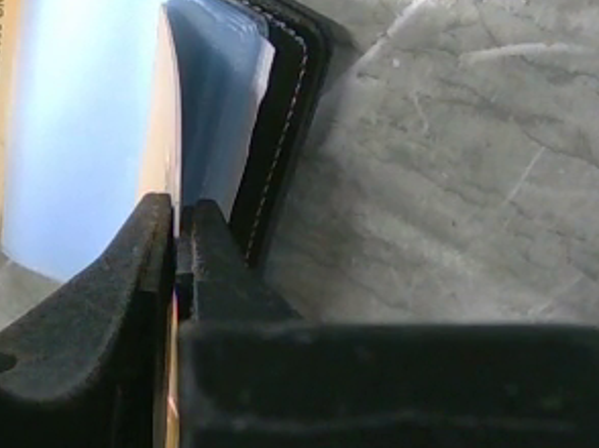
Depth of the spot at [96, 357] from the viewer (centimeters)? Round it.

8cm

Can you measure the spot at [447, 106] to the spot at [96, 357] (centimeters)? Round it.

9cm

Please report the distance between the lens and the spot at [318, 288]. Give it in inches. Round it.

7in

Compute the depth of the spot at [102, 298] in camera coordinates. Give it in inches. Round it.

4in

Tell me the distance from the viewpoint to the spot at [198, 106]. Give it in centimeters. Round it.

16cm

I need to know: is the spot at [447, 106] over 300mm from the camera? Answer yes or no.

No

